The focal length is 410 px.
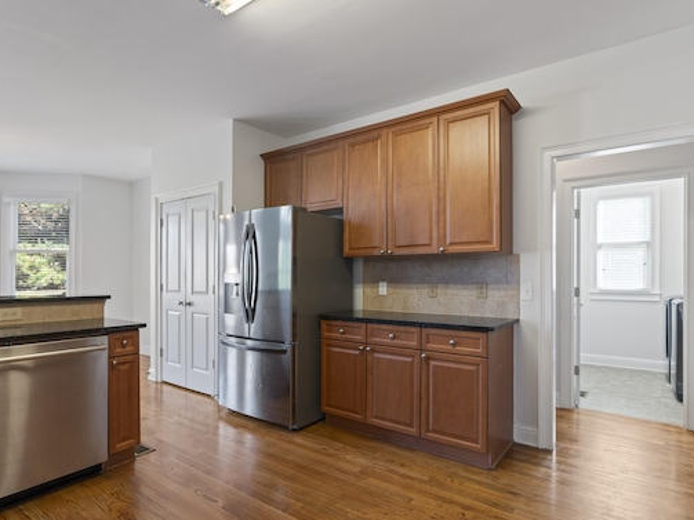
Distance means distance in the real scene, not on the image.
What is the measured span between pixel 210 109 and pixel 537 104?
2805mm

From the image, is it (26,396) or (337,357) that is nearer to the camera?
(26,396)

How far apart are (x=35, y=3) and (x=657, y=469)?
15.0ft

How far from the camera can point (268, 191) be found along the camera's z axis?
434 cm

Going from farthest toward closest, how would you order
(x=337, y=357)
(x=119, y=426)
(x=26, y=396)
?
1. (x=337, y=357)
2. (x=119, y=426)
3. (x=26, y=396)

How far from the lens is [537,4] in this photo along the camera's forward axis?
2.33 meters

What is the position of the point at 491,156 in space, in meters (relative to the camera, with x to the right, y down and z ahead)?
(1.00, -0.72, 2.88)

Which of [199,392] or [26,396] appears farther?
[199,392]

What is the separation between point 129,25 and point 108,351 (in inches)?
78.0

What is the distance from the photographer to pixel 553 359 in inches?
115

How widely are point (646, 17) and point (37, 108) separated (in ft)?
15.8

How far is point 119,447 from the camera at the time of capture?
2.63 meters

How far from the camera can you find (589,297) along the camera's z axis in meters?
5.75

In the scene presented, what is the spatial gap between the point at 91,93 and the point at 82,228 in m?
3.68

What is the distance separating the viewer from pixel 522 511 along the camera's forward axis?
216 centimetres

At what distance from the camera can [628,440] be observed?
3069mm

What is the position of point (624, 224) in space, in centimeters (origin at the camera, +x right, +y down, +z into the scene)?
(370, -48, 553)

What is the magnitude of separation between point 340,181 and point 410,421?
207 centimetres

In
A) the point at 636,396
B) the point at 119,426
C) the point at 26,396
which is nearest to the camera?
the point at 26,396

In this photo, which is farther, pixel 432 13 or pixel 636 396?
pixel 636 396

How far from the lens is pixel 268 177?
435 cm

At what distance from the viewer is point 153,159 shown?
5.05 m

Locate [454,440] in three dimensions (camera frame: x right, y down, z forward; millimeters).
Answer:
(705, 1186, 2716)
